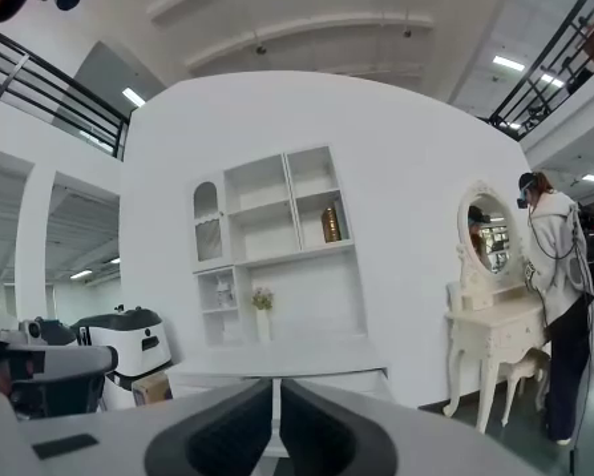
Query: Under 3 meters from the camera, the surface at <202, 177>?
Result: yes
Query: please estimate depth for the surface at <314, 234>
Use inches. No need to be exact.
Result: 55
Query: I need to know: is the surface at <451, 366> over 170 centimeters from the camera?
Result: no
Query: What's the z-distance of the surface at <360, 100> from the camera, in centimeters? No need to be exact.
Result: 168
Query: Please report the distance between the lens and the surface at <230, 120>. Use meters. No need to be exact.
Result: 1.77
